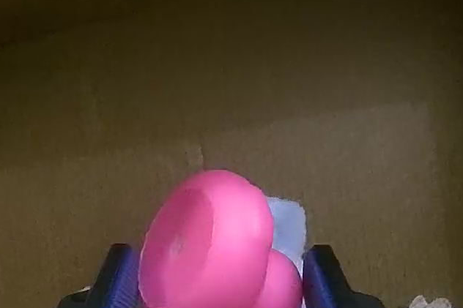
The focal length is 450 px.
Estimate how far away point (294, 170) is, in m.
0.184
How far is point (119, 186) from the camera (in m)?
0.182
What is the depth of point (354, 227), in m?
0.180
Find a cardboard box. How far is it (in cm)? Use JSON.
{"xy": [428, 36], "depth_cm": 19.2}
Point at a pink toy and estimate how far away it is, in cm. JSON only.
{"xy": [212, 271], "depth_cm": 10.0}
